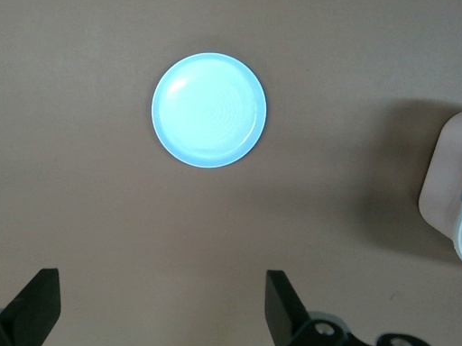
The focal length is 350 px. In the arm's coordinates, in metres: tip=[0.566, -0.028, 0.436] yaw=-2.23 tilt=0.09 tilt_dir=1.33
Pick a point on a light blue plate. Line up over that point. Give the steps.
Light blue plate: at (209, 110)
Where the gripper would land: (199, 163)
Offset right in the image ≈ 0.017 m
Offset up in the image ≈ 0.087 m
Image right, in the arm's axes = (cos(yaw), sin(yaw)) = (cos(-2.23), sin(-2.23)) = (-0.612, -0.790)
Image up, in the arm's axes = (-sin(yaw), cos(yaw)) = (0.790, -0.612)
Move = offset right * image right + offset up * image up = 0.017 * (-0.612, -0.790) + 0.087 * (0.790, -0.612) = (0.058, -0.067) m
Target = tip + move = (0.566, -0.028) + (0.058, -0.067) = (0.624, -0.095) m
Length of the move = sqrt(0.058^2 + (-0.067)^2) = 0.089 m
Already lined up (within 0.02 m)? 0.089 >= 0.02, so no
